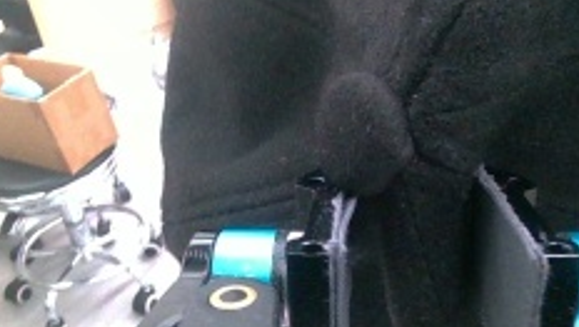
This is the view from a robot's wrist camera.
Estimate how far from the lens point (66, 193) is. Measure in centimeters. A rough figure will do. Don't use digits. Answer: one hundred nineteen centimetres
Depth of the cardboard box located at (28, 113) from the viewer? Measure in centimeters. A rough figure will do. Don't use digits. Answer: one hundred thirteen centimetres
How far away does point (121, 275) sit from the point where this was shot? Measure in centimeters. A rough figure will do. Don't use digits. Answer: one hundred forty-nine centimetres
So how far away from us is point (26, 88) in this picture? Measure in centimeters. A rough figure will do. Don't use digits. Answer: one hundred seventeen centimetres
